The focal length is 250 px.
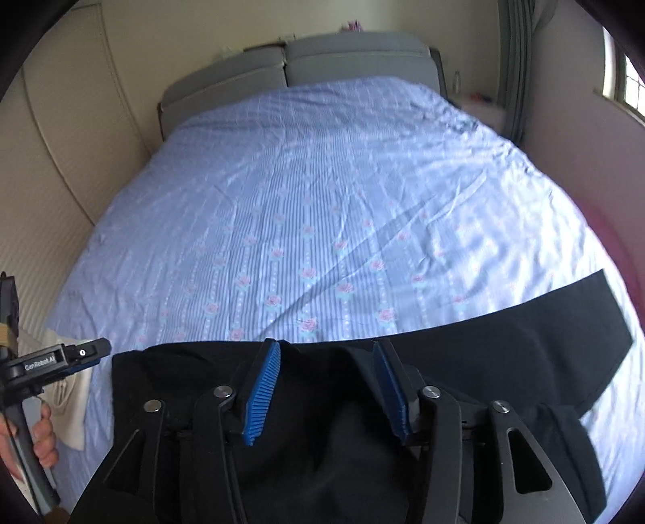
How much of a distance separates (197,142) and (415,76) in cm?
123.7

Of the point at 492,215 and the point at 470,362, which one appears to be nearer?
the point at 470,362

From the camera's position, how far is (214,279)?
1.264ft

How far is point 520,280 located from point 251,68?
64.23 inches

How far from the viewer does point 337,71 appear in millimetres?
1024

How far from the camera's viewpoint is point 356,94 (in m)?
0.880

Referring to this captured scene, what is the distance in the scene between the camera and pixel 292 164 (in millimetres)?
579

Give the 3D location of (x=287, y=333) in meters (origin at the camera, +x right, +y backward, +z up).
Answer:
(-0.049, -0.314, -0.075)

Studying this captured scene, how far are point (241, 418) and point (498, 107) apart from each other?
2139 millimetres

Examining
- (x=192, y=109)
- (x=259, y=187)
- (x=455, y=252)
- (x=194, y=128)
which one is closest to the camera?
(x=455, y=252)

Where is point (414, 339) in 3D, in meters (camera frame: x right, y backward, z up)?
(0.110, -0.284, -0.079)

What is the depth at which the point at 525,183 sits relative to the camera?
458mm

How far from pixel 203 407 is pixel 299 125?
93.0 cm

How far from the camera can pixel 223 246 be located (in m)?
0.429

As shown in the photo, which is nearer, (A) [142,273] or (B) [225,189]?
(A) [142,273]

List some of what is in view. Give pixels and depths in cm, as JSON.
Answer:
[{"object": "grey headboard", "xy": [298, 65], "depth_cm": 103.7}, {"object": "bed", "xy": [323, 202], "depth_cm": 46.4}, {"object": "pants", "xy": [504, 351], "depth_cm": 24.9}]

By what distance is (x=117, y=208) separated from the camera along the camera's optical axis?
731 millimetres

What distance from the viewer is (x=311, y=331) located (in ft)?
1.022
